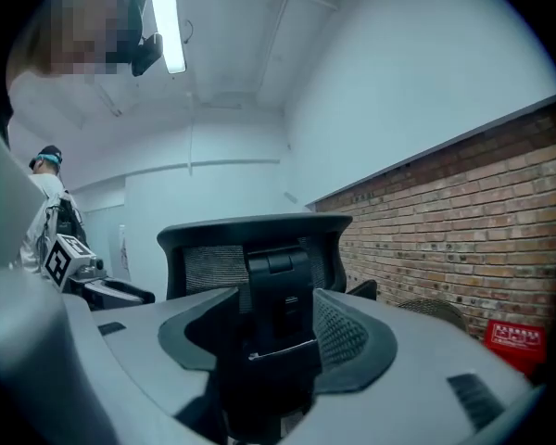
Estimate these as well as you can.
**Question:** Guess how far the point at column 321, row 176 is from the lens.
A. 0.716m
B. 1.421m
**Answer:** B. 1.421m

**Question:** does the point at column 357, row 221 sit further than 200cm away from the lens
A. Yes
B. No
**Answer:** B. No

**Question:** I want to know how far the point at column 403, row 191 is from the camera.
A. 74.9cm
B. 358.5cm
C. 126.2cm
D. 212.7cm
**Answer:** A. 74.9cm

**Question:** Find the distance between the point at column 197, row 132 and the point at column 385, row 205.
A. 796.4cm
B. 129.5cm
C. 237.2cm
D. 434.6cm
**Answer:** C. 237.2cm

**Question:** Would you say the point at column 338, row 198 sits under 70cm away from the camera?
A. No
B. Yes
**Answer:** A. No

